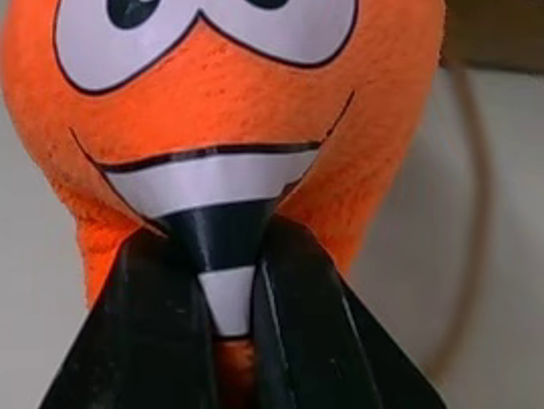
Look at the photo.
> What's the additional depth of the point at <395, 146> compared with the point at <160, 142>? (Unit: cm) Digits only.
2.2
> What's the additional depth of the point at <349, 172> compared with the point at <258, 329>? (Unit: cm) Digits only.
2.3
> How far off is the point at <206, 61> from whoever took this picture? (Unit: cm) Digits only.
8.1
